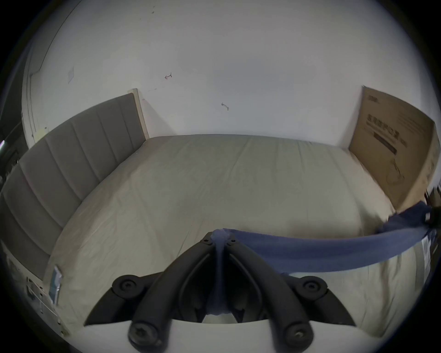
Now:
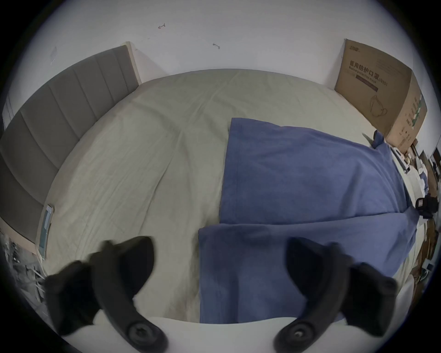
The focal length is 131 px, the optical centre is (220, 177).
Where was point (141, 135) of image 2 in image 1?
[130, 256]
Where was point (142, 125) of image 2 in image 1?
[132, 238]
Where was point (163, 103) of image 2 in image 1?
[155, 205]
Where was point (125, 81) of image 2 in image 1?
[130, 138]
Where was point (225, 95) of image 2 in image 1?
[217, 210]
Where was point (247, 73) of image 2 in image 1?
[254, 147]
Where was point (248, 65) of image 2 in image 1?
[257, 129]
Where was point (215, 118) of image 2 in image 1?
hidden
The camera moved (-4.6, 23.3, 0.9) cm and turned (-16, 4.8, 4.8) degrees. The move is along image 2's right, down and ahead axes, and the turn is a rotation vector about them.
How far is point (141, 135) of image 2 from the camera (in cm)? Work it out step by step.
Same point in image 1: (130, 256)
Lens distortion: too large to triangulate
Estimated depth ≈ 24.8 cm
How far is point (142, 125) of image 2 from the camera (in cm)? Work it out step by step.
Same point in image 1: (132, 238)
Lens distortion: too large to triangulate
Estimated depth ≈ 27.5 cm
